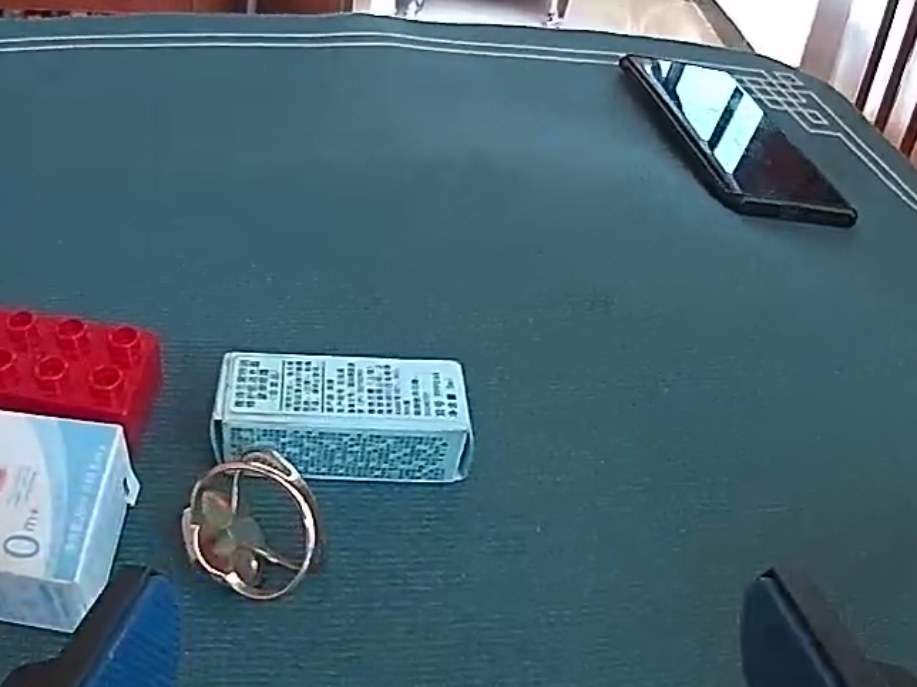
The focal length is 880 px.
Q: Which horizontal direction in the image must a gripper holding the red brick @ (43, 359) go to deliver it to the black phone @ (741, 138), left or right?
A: right
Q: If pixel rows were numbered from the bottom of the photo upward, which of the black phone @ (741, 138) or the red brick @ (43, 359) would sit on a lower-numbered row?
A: the red brick
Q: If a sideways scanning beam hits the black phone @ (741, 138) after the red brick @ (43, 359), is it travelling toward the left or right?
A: right
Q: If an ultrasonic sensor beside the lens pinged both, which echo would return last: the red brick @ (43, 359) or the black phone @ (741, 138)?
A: the black phone
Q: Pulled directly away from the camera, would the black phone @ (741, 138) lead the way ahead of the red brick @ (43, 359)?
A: yes
